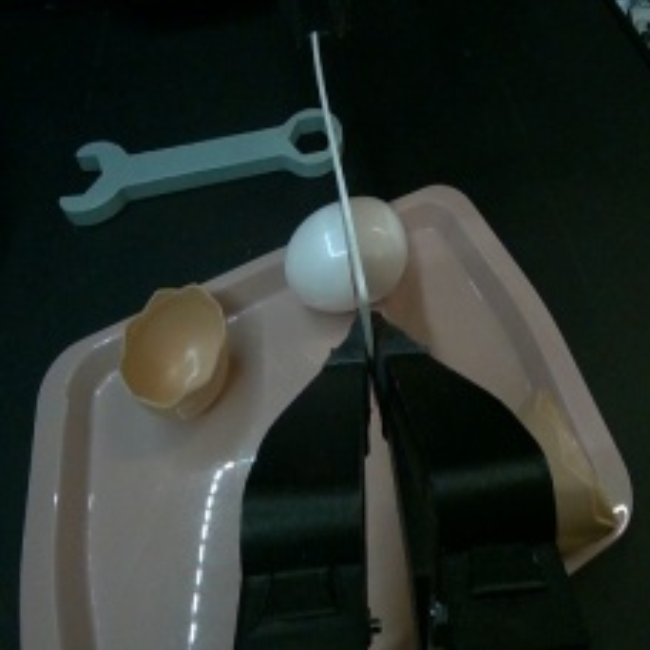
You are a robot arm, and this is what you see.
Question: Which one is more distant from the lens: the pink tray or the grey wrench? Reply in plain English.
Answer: the grey wrench

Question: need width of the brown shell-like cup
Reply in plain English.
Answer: Just about 0.04 meters.

